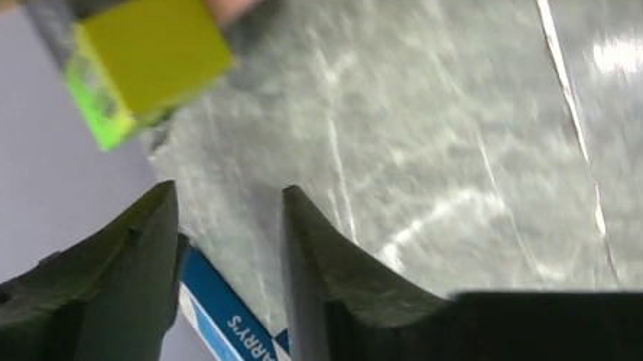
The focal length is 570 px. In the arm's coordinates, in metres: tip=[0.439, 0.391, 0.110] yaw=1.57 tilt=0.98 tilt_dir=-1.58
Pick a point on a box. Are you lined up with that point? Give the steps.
Box: pixel (233, 334)
Spot straight below the gripper: (465, 66)
Offset right in the image ≈ -0.107 m
Offset up in the image ≈ -0.424 m
Image right, in the arm's axes = (cos(yaw), sin(yaw)) = (cos(1.57), sin(1.57)) = (0.001, 1.000)
Image up, in the arm's axes = (-sin(yaw), cos(yaw)) = (-1.000, 0.001)
Move = offset right × image right + offset up × image up = -0.107 × (0.001, 1.000) + (-0.424) × (-1.000, 0.001) = (0.424, -0.107) m
New position = tip + move = (0.439, 0.391) + (0.424, -0.107) = (0.863, 0.284) m
Length of the move = √(0.424² + (-0.107)²) = 0.437 m
Lined up (within 0.02 m)? 0.437 ≥ 0.02, so no
